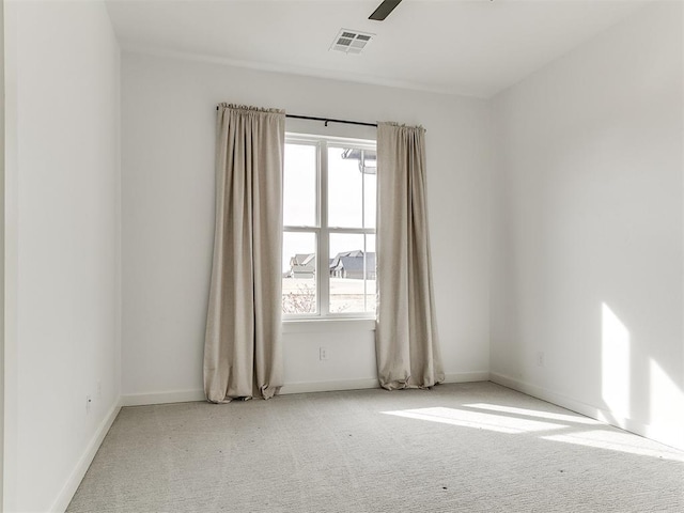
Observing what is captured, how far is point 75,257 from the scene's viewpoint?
2.29 m

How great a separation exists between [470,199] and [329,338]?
194 centimetres

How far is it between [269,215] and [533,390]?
2687mm

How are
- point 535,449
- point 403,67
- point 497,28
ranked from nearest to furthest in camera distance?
1. point 535,449
2. point 497,28
3. point 403,67

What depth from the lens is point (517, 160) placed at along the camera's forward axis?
4.25 meters

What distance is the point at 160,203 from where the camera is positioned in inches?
147

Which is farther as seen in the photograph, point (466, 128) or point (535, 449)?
point (466, 128)

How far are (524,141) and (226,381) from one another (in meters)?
3.30

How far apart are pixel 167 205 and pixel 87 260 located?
1264 mm

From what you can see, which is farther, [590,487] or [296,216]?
[296,216]

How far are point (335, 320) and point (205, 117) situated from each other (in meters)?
2.05

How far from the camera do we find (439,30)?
3395 millimetres

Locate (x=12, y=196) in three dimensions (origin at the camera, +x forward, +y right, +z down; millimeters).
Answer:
(1472, -1044, -191)

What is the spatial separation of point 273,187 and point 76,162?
1.74 m

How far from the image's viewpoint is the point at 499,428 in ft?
10.3

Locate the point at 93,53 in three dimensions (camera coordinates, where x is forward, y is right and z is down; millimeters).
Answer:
(2746, -1468, -1196)

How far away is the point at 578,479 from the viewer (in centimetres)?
236

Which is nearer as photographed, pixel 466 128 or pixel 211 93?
pixel 211 93

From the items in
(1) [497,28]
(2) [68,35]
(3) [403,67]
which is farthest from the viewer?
(3) [403,67]

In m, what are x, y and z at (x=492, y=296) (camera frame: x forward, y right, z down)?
(4.57, 1.48, 0.39)

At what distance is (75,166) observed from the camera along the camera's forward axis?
2.29 m

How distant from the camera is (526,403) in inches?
148

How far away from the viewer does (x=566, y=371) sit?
11.9 ft
